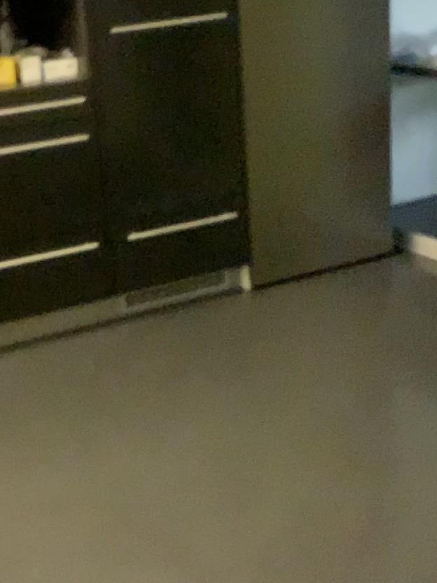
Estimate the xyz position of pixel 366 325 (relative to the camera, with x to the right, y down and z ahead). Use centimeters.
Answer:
(49, 11, 389)

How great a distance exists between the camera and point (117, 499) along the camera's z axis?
2.86m

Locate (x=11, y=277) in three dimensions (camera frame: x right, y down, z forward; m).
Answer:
(-0.70, -0.05, 3.81)

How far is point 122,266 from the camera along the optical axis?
13.2 ft

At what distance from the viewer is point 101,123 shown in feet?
12.5

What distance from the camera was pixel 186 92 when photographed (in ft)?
13.0

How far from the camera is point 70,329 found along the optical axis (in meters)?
3.93

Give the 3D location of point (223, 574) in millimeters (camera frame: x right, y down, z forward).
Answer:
(9, 616, 2531)

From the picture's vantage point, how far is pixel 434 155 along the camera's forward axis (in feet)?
15.0

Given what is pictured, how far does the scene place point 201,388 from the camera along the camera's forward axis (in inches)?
136

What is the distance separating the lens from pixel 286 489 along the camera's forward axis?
2874mm

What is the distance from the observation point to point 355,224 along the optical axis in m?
4.49
